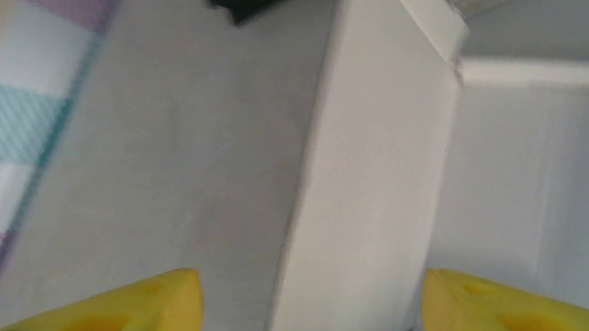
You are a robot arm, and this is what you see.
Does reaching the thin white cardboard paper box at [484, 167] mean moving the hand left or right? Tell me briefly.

It's right for the thin white cardboard paper box.

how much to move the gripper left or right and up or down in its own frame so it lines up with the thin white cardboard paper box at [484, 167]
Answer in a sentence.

It's 4.9 inches right and 2.7 inches down in the gripper's frame.

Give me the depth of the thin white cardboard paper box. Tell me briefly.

11.1 inches.

